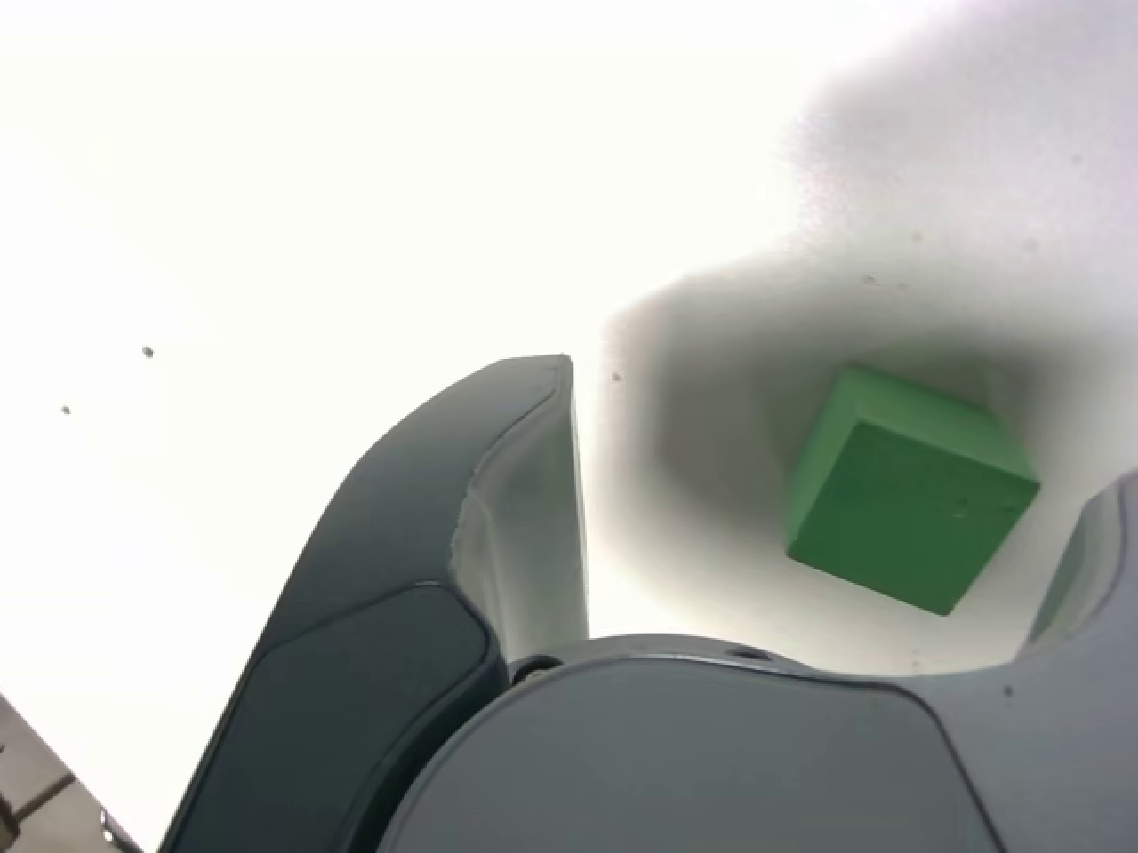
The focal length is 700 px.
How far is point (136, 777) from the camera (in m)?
0.380
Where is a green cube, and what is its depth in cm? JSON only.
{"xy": [911, 487], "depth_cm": 15.2}
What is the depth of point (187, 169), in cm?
21.2
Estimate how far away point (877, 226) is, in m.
0.167
